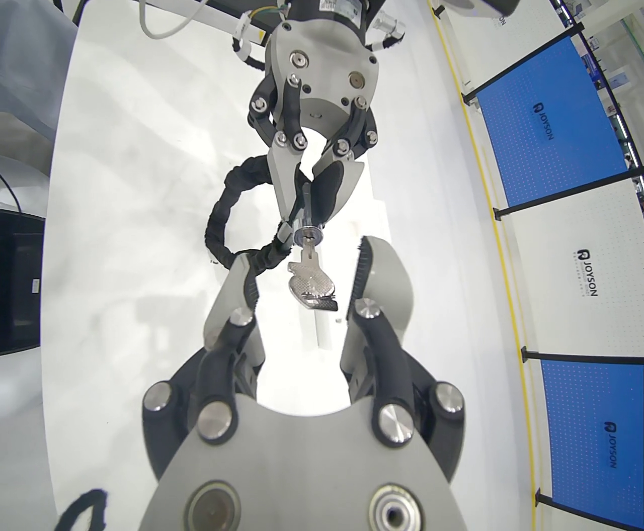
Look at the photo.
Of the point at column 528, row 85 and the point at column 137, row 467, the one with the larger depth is the point at column 528, row 85.
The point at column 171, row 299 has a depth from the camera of 0.35 m.
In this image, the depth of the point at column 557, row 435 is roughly 2.04 m.
